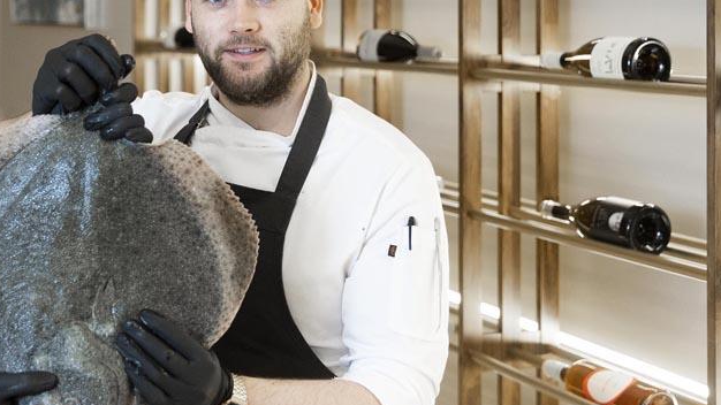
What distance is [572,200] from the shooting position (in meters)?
2.68

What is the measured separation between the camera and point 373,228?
66.3 inches

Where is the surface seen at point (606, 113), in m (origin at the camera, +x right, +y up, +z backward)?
(0.48, 0.17, -2.57)

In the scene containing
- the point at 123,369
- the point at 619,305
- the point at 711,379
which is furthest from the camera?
the point at 619,305

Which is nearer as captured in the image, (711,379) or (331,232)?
(331,232)

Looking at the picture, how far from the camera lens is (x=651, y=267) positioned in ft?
7.76

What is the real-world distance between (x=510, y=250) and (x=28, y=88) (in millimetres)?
3101

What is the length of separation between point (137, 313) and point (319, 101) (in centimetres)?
59

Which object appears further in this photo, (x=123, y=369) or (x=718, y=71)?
(x=718, y=71)

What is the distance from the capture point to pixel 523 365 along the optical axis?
8.82ft

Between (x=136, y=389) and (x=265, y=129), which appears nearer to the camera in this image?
(x=136, y=389)

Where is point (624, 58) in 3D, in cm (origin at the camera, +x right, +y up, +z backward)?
(44, 24, -220)

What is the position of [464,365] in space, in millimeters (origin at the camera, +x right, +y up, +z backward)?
(226, -355, -2769)

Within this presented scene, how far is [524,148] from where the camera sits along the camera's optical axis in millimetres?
2849

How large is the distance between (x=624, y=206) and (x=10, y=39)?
370 cm

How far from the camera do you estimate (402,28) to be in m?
3.33

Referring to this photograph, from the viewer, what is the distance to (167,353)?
1229mm

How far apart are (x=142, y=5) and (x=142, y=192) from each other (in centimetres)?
333

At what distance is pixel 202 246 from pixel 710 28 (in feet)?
3.28

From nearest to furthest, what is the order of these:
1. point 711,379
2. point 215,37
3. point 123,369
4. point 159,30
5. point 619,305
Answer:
point 123,369, point 215,37, point 711,379, point 619,305, point 159,30

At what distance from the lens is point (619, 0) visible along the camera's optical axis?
2.52m

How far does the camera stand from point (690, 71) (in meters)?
2.35

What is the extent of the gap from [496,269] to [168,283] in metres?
1.76
